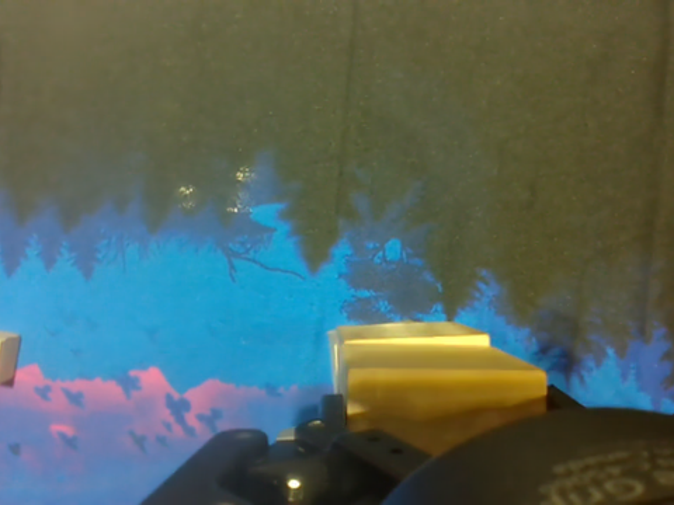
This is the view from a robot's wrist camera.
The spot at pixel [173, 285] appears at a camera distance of 41.6 cm.
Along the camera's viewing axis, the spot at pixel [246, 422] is 41.8 cm out.
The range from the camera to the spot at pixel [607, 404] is 43.7 cm.
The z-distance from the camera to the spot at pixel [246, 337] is 41.9 cm.
